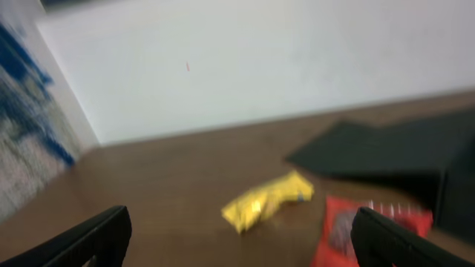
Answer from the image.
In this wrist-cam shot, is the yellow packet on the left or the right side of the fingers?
Right.

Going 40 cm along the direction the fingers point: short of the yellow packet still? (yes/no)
No.

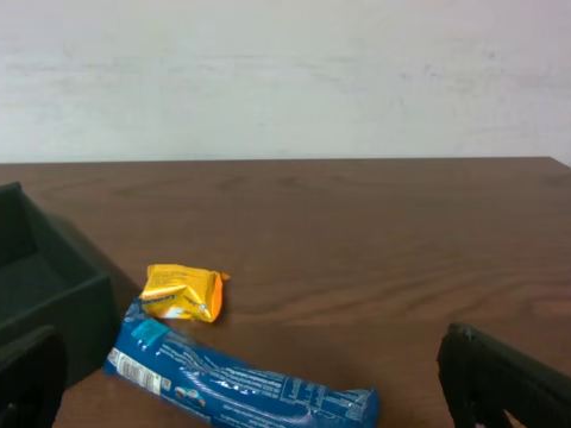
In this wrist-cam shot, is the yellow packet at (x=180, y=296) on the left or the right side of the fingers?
Left.

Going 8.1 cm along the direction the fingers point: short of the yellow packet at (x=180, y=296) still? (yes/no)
Yes.

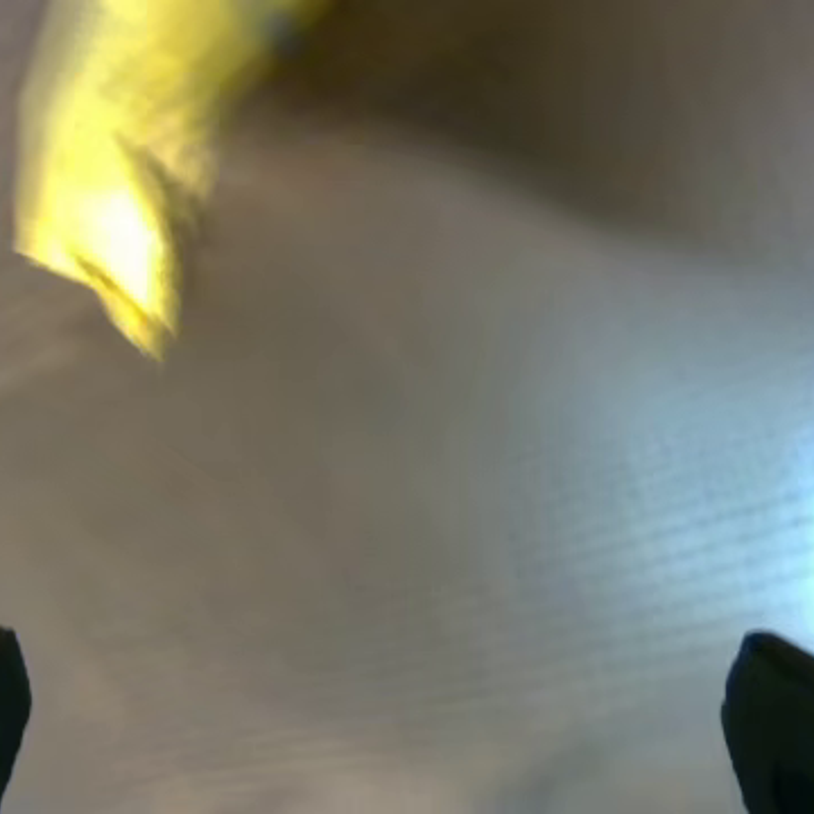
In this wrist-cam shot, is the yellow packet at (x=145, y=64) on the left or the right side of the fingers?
Left.

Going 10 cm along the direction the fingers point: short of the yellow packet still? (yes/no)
Yes.

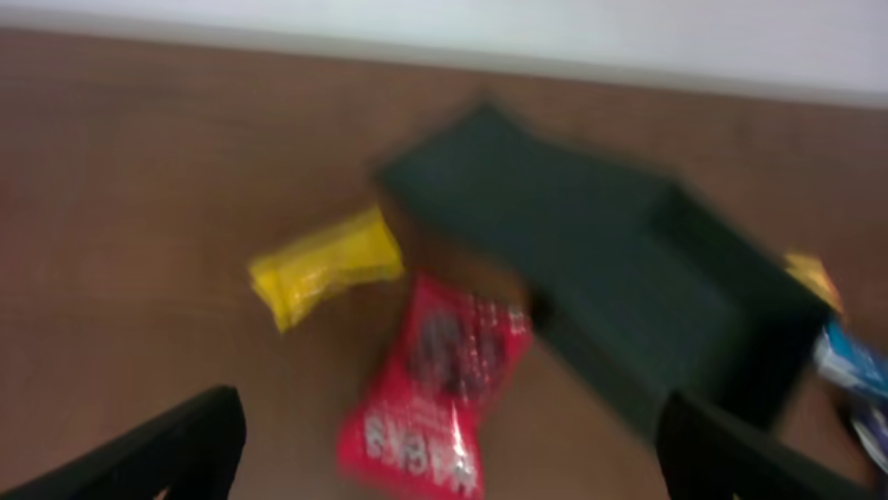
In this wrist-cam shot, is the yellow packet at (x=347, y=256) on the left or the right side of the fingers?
Left.

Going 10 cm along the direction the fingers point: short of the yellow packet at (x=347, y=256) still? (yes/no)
Yes.

